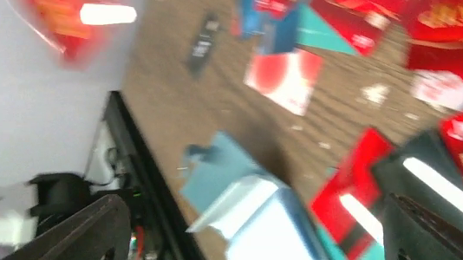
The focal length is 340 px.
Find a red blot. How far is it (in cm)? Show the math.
Position in the image: (272, 70)
Endpoints: (269, 55), (269, 93)
Span in the image = 93 - 55 = 38 px
Real span: about 3.8 cm
Distance from the camera = focal length * real span / span in the image = 340 * 3.8 / 38 = 34.0 cm
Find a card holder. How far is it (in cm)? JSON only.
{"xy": [270, 233], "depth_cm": 28.6}
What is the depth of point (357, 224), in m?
0.239
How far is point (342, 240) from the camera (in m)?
0.247
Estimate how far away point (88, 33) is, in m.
0.124
